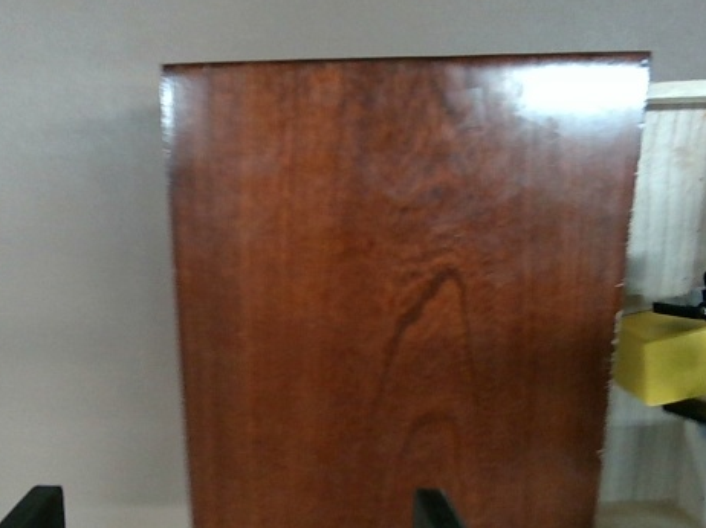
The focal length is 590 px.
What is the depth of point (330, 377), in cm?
35.3
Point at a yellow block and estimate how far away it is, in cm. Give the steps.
Pixel: (670, 356)
Edge pixels: (668, 316), (668, 402)
Size in the image = 402 - 316 = 86 px
Real size ≈ 5.8 cm
Depth = focal length · real size / size in the image = 590 · 5.8 / 86 = 39.8 cm
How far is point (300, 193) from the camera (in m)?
0.33
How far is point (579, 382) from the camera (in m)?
0.35
